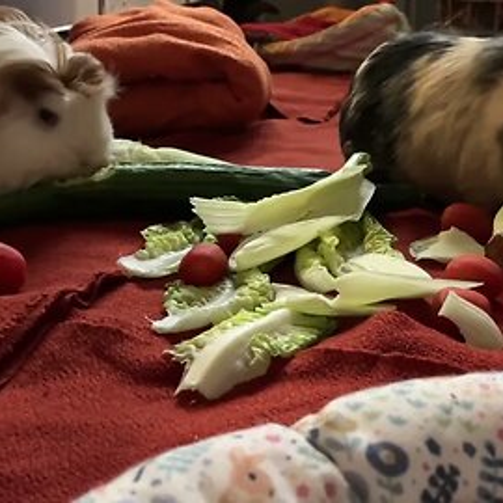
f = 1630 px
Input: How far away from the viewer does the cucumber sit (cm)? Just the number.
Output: 116.2
